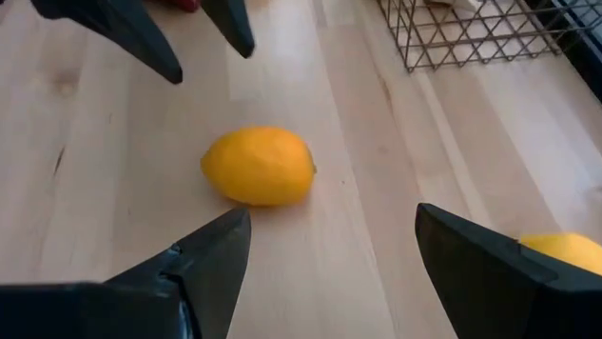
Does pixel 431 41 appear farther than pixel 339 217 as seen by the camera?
Yes

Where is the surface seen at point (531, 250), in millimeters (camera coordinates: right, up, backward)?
(53, -19, -70)

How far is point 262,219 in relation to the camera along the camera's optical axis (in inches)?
9.09

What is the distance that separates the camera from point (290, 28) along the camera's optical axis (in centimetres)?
32.6

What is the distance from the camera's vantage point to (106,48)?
311 mm

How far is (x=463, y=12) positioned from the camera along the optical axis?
336 mm

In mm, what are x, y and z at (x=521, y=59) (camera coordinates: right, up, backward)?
(221, 110, -307)

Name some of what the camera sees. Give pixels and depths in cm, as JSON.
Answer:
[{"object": "fruit", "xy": [258, 165], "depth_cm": 19.7}]

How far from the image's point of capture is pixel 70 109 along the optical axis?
27.6 cm

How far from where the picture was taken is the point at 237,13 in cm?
14.8

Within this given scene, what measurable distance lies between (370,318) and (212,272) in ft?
0.529

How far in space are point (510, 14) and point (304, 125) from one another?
0.858 ft

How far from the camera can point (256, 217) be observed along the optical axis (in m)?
0.232

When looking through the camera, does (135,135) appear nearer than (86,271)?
No

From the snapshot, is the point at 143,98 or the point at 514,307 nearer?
the point at 514,307

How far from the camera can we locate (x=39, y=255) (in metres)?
0.218

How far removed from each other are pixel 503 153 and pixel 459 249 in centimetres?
22.3

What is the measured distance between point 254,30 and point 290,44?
43 mm
